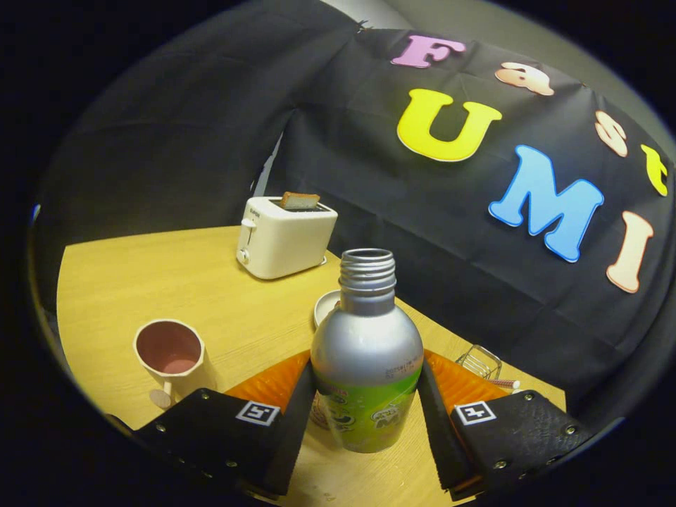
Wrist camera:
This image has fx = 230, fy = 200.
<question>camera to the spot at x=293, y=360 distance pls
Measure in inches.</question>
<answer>4.9 in.</answer>
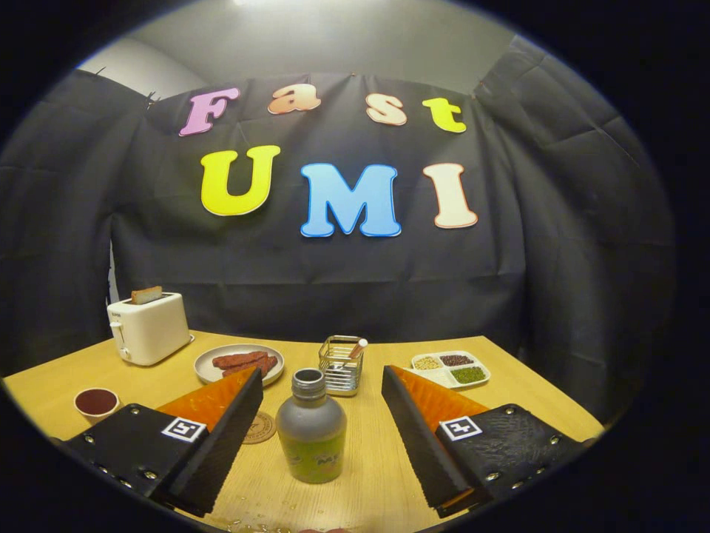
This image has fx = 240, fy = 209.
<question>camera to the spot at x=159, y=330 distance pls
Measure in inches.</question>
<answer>16.5 in.</answer>
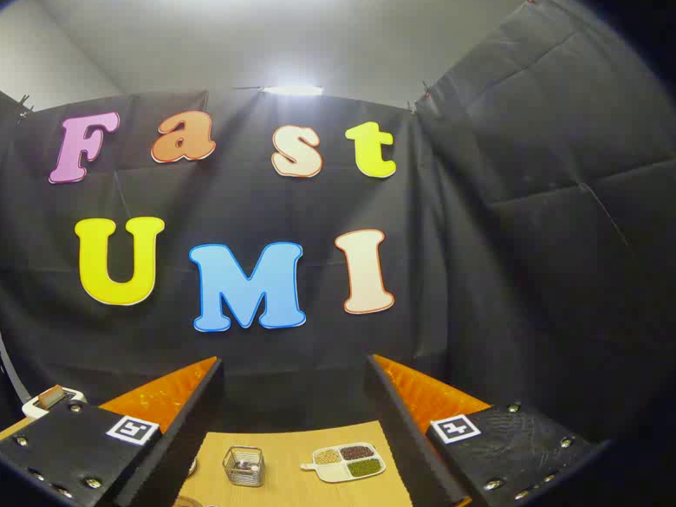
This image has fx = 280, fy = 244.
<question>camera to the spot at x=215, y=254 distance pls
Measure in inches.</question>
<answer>30.1 in.</answer>
